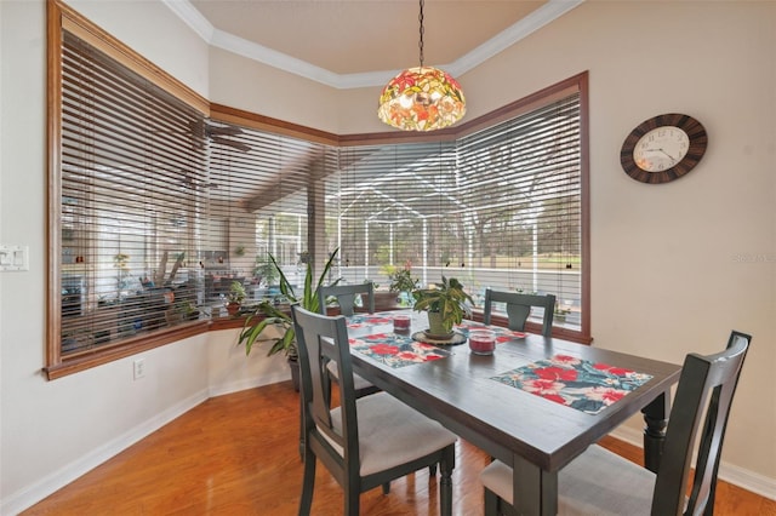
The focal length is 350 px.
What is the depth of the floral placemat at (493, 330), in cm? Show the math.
Edges: (458, 327), (524, 338)
Actual size ≈ 35.5 cm
Size in pixels = sqrt((524 - 458)^2 + (338 - 327)^2) = 67 px
Depth = focal length * actual size / size in pixels = 350 * 35.5 / 67 = 185.4 cm
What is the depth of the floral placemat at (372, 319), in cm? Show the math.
Edges: (347, 321), (392, 318)
Actual size ≈ 27.5 cm
Size in pixels = sqrt((392 - 347)^2 + (321 - 318)^2) = 45 px
Depth = focal length * actual size / size in pixels = 350 * 27.5 / 45 = 213.9 cm
